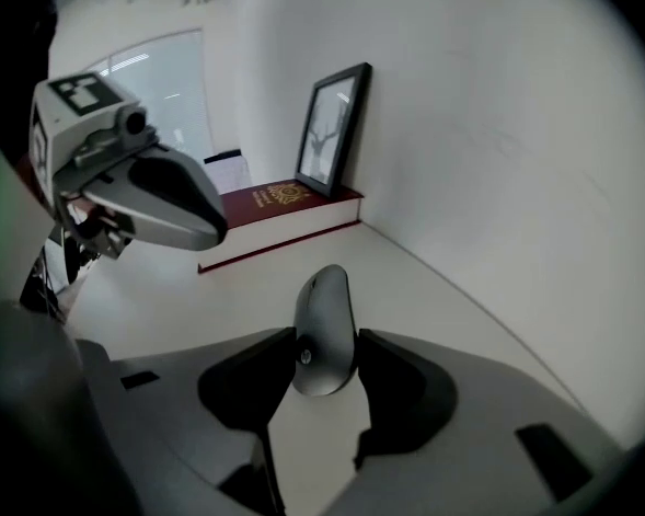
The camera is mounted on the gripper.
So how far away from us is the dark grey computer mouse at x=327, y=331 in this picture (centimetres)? 10.0 centimetres
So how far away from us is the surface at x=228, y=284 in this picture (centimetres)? 18.6 centimetres
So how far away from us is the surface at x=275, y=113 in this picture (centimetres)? 43.9 centimetres
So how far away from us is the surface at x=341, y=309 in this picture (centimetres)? 10.8 centimetres
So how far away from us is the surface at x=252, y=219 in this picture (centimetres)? 19.9 centimetres
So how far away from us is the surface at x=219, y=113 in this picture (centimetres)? 125.6 centimetres
